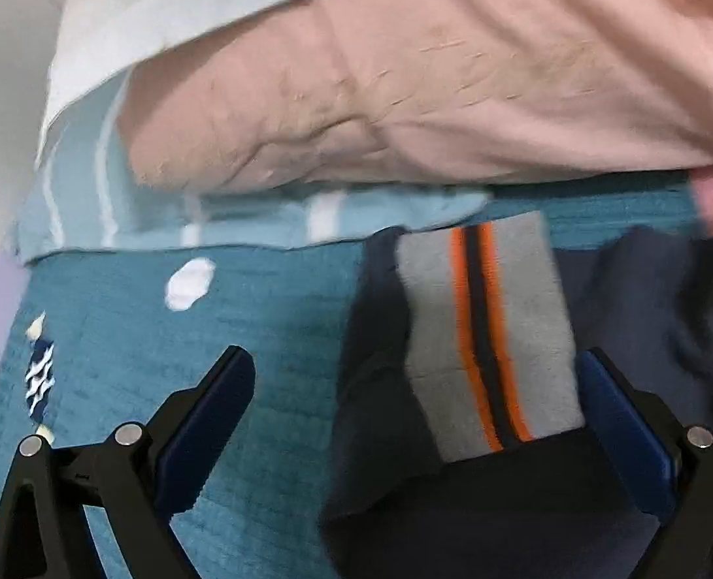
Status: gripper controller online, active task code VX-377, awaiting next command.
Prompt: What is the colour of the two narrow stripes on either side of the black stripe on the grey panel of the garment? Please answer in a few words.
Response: Bright orange

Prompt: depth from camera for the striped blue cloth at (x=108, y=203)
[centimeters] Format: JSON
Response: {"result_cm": 25.2}

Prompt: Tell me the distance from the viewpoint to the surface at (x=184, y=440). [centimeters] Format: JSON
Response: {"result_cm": 8.0}

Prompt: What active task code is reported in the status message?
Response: The active task code reported is VX-377.

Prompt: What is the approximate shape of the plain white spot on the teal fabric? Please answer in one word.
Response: Oval

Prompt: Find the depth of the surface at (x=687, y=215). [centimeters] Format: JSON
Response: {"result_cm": 9.6}

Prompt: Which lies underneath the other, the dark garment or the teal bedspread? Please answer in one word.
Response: Bedspread

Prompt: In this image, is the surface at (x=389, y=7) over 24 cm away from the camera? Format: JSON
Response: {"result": false}

